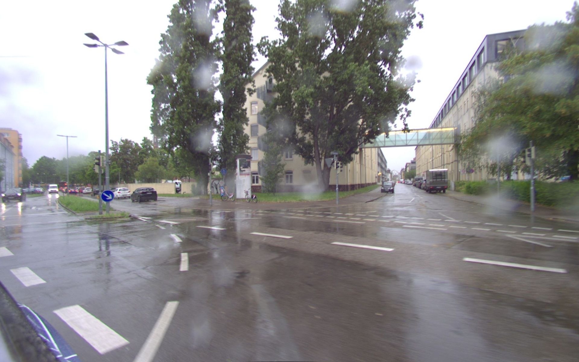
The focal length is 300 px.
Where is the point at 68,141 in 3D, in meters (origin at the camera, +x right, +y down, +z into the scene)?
(-30.92, -5.33, 42.86)

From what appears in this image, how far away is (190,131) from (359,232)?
980 inches

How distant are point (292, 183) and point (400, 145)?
2224 centimetres

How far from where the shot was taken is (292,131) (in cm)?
3672

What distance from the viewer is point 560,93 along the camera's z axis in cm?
1435

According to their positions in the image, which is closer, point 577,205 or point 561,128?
point 577,205

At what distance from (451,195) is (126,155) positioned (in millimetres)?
66821

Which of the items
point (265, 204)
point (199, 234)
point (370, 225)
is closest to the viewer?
point (370, 225)

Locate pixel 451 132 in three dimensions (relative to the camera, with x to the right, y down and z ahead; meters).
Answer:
(30.21, -8.29, 54.47)

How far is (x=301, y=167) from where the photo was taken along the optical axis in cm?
4575

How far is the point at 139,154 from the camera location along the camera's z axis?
252 ft

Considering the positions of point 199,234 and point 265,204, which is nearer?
point 265,204

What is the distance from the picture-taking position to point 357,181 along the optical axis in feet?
174

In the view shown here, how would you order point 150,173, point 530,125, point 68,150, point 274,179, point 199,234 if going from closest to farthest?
point 530,125
point 274,179
point 199,234
point 68,150
point 150,173

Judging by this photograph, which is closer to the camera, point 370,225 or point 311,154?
point 370,225

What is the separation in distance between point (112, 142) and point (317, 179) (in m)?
51.5

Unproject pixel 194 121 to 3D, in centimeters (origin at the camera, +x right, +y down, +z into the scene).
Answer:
(-987, -623, 3295)

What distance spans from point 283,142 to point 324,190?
26.3 feet

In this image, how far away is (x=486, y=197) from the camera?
27.5 meters

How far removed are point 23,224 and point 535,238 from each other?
62.2 ft

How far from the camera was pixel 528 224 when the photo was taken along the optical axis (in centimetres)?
1939

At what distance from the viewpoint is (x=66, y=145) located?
140 feet

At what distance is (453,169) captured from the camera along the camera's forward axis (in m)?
60.7
